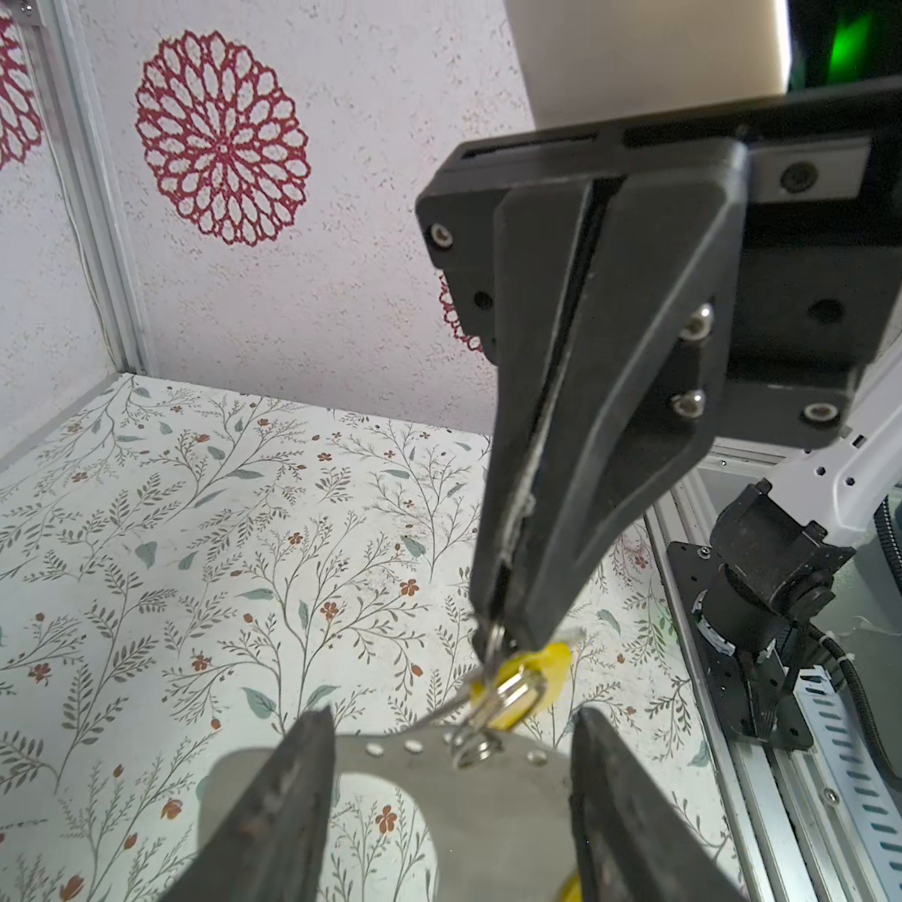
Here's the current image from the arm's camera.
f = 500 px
Distance the end effector must still advance to draw level with the yellow tag at column 555, row 668?
12 mm.
To line the hand up with the yellow tag at column 555, row 668, how far left or right, and how far up or down?
Right 23 mm / up 3 mm.
